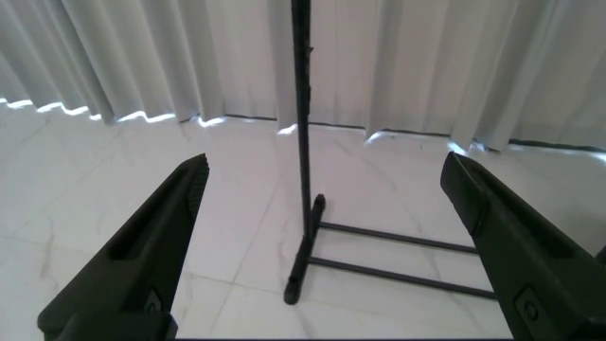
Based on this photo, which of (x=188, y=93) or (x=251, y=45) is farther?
(x=188, y=93)

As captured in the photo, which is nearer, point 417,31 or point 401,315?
point 401,315

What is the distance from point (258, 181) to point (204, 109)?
1.821ft

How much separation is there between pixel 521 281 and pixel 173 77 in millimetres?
1550

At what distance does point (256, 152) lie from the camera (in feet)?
4.470

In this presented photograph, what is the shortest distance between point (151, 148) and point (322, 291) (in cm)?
103.7

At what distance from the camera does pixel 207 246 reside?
3.166ft

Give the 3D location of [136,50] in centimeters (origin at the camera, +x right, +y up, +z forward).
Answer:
(-77.2, 56.1, 141.7)

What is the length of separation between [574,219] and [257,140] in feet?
4.017

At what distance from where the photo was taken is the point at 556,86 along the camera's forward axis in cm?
117.6

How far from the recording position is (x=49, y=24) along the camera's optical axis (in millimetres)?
1356

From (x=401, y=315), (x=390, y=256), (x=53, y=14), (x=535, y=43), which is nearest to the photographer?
(x=401, y=315)

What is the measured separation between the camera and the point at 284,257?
0.926 m

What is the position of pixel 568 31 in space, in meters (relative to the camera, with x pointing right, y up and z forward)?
(0.920, 0.483, 1.060)

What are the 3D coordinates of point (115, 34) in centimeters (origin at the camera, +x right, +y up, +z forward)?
(-84.4, 61.4, 136.5)

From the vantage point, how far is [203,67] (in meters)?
1.417

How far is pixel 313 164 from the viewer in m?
1.258

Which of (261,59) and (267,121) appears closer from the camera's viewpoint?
(261,59)

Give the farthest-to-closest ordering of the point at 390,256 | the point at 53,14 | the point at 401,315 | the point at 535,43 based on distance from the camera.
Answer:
the point at 53,14
the point at 535,43
the point at 390,256
the point at 401,315

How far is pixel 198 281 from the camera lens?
87.1 cm

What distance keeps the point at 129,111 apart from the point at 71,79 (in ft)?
0.982

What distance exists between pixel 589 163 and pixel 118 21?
2.071m

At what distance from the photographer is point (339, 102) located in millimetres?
1420
